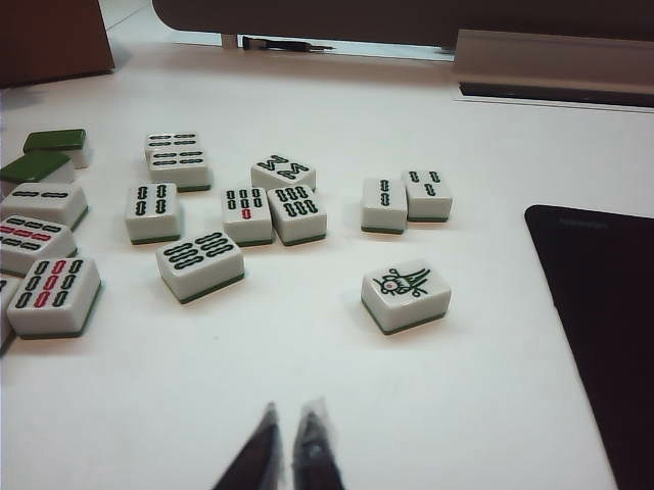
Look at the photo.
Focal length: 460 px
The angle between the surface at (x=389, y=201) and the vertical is 88 degrees.
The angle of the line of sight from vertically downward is 52 degrees.
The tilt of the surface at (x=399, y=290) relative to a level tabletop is 2 degrees.
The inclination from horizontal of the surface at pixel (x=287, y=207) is 2 degrees.
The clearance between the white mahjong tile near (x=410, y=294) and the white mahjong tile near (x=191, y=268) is 77 mm.
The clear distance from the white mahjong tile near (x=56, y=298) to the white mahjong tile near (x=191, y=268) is 34 mm.
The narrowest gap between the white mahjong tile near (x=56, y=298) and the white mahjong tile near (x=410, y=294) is 156 mm.
